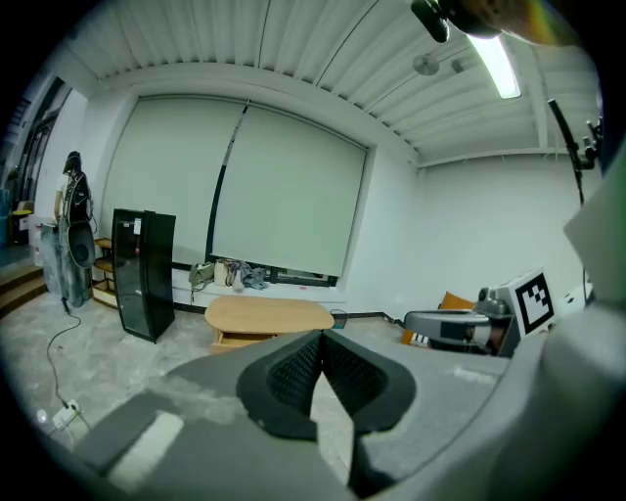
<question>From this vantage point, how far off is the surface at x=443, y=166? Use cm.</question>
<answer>167.9 cm</answer>
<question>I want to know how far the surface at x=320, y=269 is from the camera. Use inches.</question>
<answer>75.5 in</answer>
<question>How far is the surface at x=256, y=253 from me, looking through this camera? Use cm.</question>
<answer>166.6 cm</answer>
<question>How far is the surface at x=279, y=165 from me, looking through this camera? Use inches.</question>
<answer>60.5 in</answer>
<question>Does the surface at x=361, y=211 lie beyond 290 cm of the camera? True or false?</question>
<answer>False</answer>
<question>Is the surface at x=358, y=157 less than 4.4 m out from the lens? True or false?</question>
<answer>True</answer>
